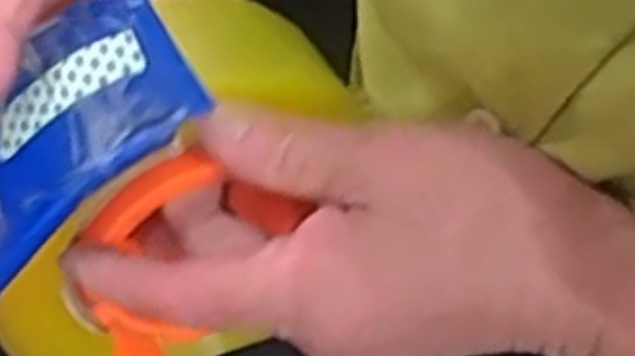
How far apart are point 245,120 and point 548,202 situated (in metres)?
0.078

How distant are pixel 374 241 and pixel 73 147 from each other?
81 mm

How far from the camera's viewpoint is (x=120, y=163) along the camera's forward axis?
0.288 metres

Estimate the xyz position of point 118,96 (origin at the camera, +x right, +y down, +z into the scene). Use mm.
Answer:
(-51, -21, 296)

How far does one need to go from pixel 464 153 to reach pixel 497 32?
0.029 m

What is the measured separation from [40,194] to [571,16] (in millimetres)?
135

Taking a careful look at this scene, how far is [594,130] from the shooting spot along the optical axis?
269 mm

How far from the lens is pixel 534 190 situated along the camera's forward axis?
0.902 feet

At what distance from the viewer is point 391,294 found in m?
0.269

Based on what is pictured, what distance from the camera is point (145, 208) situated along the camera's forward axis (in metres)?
0.313

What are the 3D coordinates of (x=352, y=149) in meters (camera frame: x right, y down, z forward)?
(0.009, -0.007, 0.288)

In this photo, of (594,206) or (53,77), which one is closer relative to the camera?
(594,206)

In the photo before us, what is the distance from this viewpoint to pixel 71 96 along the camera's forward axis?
30.1 centimetres

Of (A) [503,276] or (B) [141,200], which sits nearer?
(A) [503,276]

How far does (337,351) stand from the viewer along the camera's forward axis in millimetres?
285

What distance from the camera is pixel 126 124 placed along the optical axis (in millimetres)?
289

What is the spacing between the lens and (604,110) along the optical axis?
0.261 meters

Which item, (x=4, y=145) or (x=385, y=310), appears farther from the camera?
(x=4, y=145)

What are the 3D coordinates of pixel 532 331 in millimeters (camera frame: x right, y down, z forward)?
(51, 36, 282)

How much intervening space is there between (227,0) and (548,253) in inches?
4.88

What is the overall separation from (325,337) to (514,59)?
0.256 ft
